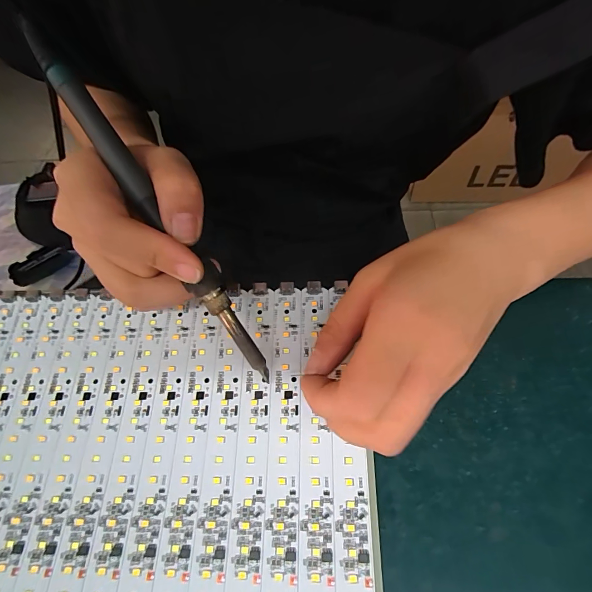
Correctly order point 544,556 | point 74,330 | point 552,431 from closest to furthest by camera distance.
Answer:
point 544,556
point 552,431
point 74,330

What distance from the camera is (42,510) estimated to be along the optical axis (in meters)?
0.18

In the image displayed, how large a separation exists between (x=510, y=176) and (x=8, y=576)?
1414 mm

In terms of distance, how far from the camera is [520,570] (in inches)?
6.09

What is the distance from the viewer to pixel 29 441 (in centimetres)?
20.0

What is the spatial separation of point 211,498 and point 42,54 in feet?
0.73

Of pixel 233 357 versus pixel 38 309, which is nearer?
pixel 233 357

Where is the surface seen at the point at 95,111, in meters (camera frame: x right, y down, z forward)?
(-0.095, -0.086, 0.173)

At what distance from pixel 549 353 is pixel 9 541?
30.9 cm

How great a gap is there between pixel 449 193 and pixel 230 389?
1.26 metres

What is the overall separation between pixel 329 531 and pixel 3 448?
187 mm

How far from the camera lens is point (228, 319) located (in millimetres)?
188

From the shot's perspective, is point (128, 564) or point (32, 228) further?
point (32, 228)

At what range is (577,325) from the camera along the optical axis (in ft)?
0.69

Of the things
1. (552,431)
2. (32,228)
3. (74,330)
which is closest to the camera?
(552,431)

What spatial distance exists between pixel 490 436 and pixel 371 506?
7.4 centimetres

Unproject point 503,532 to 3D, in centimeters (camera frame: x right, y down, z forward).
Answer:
(9.8, 11.3, 16.2)

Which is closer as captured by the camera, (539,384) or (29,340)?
(539,384)

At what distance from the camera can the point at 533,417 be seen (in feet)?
0.62

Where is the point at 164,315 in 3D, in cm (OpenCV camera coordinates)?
(-8.4, 1.3, 22.7)

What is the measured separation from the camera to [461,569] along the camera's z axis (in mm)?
158

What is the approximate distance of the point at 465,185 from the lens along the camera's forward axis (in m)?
1.22

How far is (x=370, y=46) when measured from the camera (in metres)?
0.20
